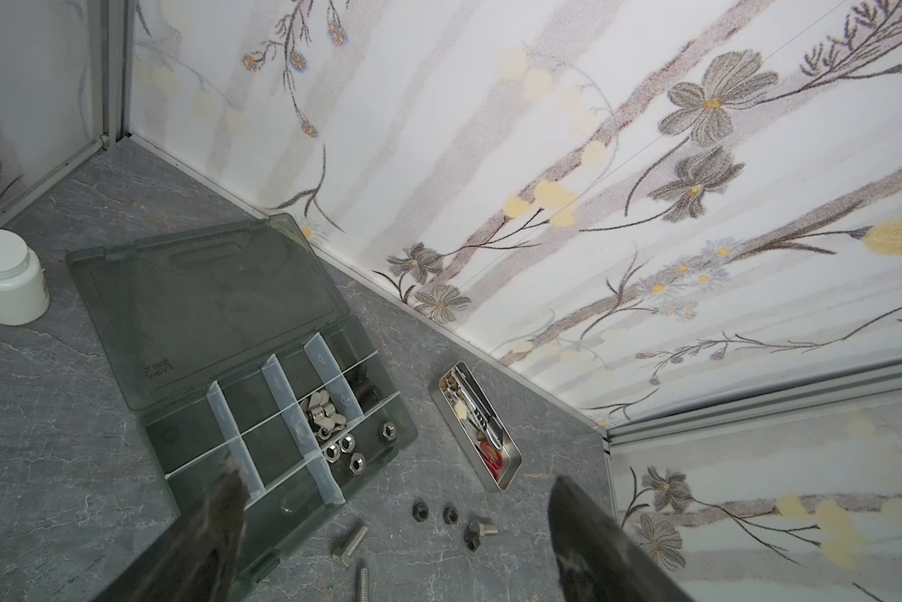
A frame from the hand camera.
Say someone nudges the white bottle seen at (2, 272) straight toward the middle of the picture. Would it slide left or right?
Right
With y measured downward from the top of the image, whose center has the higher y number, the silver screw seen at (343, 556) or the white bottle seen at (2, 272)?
The silver screw
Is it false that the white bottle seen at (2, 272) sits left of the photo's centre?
No
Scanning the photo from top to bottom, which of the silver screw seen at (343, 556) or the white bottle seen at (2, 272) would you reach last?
The silver screw
